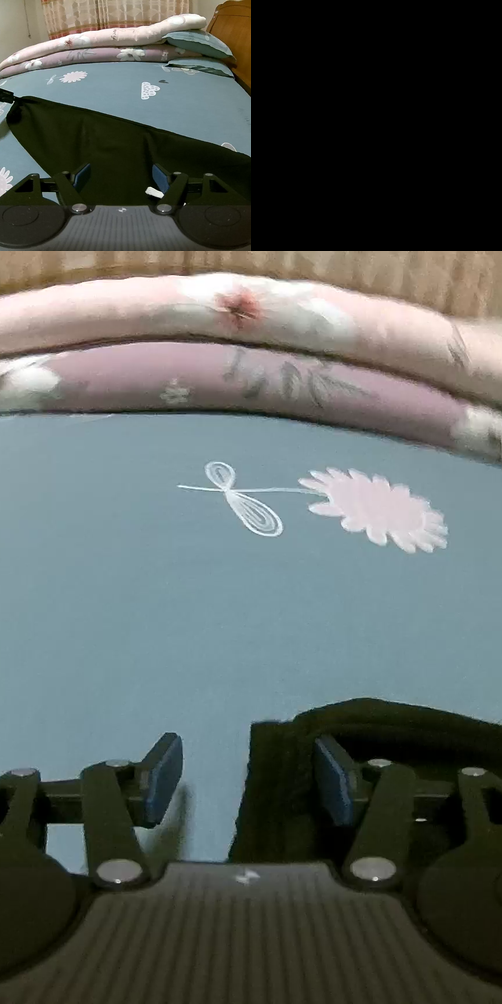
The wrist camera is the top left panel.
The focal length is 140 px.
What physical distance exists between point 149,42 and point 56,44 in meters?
0.632

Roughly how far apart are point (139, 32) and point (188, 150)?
69.8 cm

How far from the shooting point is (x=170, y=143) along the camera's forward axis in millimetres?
309

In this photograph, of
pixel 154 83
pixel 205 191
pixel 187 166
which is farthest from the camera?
pixel 154 83

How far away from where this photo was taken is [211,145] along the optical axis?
289 millimetres

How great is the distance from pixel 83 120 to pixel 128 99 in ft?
0.537

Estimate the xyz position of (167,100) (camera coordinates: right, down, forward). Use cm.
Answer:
(13.9, -8.2, 45.4)

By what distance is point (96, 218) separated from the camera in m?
0.048

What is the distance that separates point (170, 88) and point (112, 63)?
0.428 metres

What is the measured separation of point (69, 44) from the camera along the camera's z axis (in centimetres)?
79.2

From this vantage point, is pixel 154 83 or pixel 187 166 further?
pixel 154 83

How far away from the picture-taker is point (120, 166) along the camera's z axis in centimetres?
27.5

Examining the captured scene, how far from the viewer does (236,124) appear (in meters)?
0.362

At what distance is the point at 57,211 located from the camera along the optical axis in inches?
1.90

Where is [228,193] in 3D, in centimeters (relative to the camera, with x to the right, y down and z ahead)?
(5.7, 3.7, 5.7)

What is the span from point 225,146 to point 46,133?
0.482m

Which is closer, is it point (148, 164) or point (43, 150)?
point (148, 164)

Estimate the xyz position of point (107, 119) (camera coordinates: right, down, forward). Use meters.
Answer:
(-0.048, -0.016, 0.378)

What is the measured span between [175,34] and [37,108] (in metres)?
0.734

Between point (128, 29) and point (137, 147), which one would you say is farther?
point (128, 29)

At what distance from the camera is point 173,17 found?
60.7 cm

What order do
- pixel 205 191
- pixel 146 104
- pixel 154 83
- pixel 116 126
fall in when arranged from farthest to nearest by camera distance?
pixel 154 83 > pixel 146 104 > pixel 116 126 > pixel 205 191

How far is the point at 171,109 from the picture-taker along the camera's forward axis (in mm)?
420
